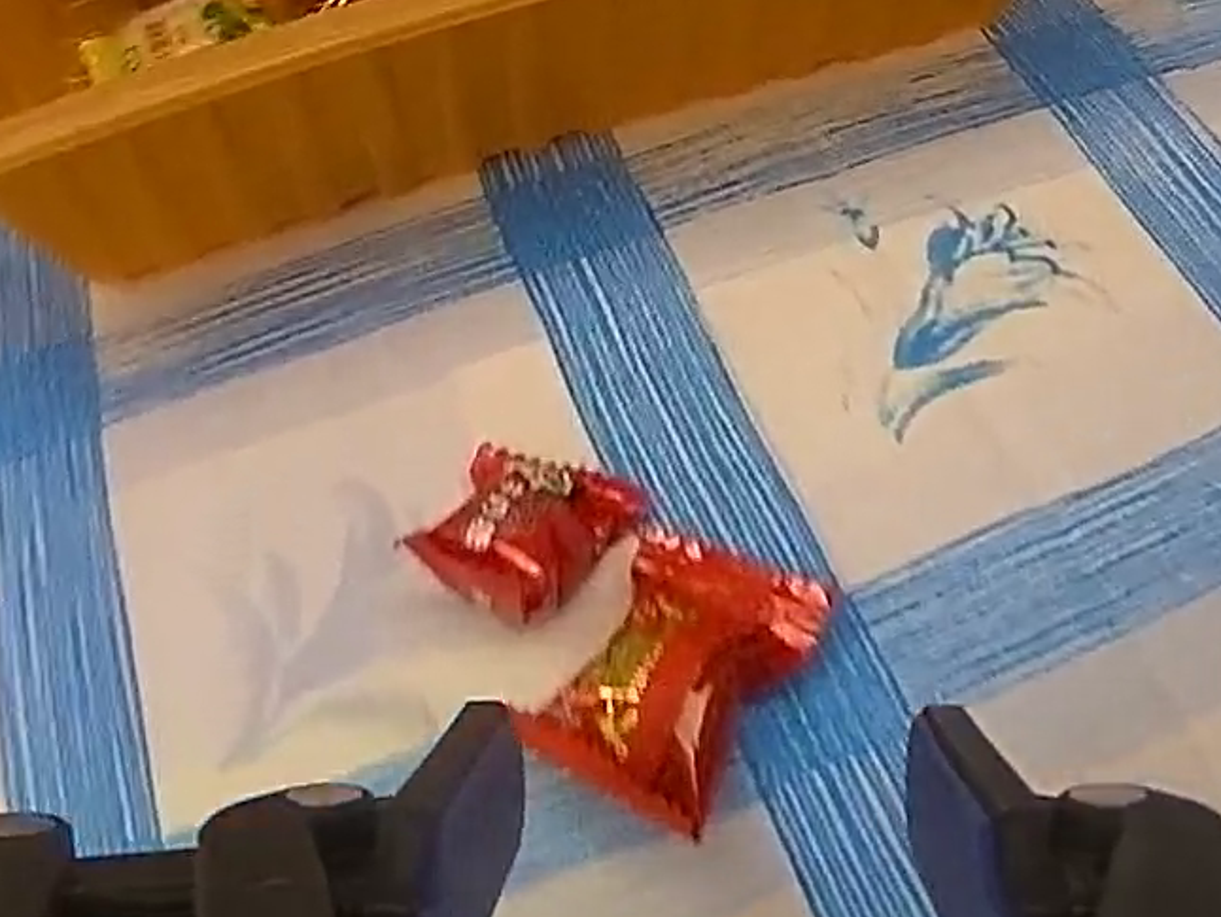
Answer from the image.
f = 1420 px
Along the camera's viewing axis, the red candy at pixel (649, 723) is 194 mm out.
